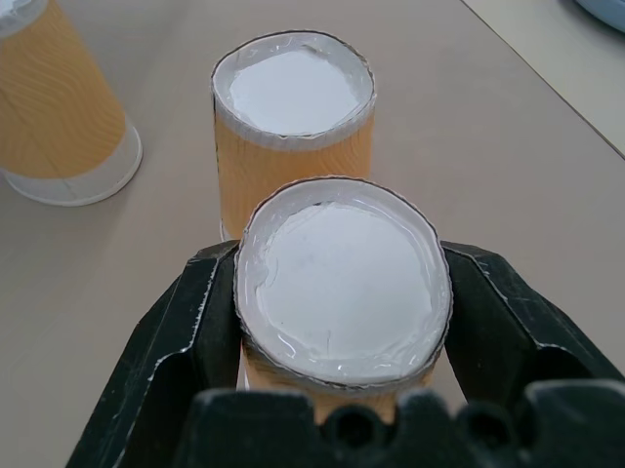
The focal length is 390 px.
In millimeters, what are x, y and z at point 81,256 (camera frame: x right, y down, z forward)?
(-109, 11, 184)

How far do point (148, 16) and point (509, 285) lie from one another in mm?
323

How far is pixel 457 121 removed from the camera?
251 millimetres

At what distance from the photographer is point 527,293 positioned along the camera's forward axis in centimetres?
6.8

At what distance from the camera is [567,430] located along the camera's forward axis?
0.173 feet

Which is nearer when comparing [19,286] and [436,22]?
[19,286]

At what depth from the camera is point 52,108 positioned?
0.503 feet

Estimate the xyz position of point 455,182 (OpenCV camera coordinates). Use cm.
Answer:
(8.5, -2.9, 22.2)

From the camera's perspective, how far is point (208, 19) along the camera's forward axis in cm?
29.4

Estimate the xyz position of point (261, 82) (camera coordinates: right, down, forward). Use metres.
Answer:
(-0.016, -0.051, 0.130)

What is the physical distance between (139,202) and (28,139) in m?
0.057

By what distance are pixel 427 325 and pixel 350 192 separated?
0.039 m

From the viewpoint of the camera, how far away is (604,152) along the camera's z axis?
0.245 meters

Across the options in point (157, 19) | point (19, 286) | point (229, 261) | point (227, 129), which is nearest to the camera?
point (229, 261)

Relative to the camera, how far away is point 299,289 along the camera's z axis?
0.083 meters

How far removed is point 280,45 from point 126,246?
12.0 centimetres

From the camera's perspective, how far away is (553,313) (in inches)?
2.51

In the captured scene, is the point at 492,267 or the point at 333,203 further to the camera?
the point at 333,203

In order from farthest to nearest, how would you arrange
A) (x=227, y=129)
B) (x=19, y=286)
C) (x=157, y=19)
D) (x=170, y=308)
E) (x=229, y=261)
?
1. (x=157, y=19)
2. (x=19, y=286)
3. (x=227, y=129)
4. (x=229, y=261)
5. (x=170, y=308)

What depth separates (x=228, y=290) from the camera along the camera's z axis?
8.5 centimetres

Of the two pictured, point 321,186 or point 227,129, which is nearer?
point 321,186

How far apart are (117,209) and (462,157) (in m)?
0.198

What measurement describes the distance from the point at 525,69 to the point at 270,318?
30.5 cm
